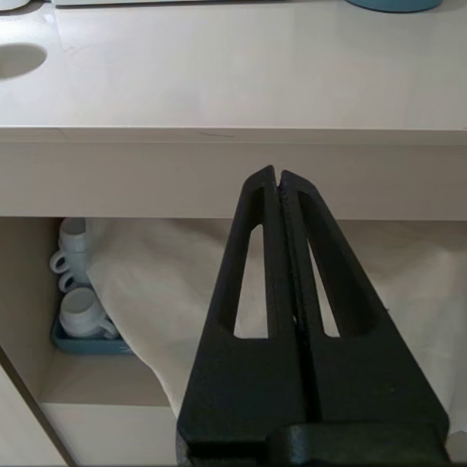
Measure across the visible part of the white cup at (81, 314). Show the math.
Physical size ≈ 7.8 cm
Edge pixels: (68, 292), (94, 336)
Apparent size = √((94 − 68)² + (336 − 292)²) = 51 px
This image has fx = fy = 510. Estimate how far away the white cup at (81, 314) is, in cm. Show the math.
Depth = focal length × physical size / apparent size = 510 × 7.8 / 51 = 78.0 cm
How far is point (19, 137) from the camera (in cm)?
39.5
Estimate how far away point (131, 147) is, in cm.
39.8
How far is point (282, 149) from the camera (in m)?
0.394
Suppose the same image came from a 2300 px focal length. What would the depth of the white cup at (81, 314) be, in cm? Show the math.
Depth = focal length × physical size / apparent size = 2300 × 7.8 / 51 = 351.8 cm
